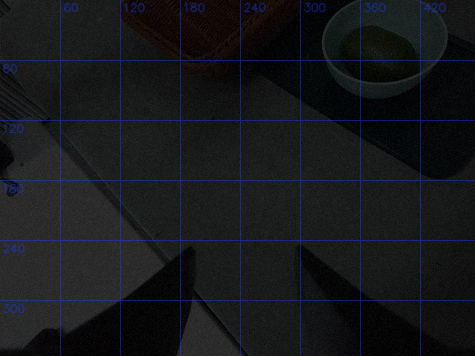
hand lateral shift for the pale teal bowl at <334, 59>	right: 10.1 cm
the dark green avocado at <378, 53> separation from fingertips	30.3 cm
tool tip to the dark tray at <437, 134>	30.7 cm
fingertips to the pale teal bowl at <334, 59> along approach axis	29.1 cm
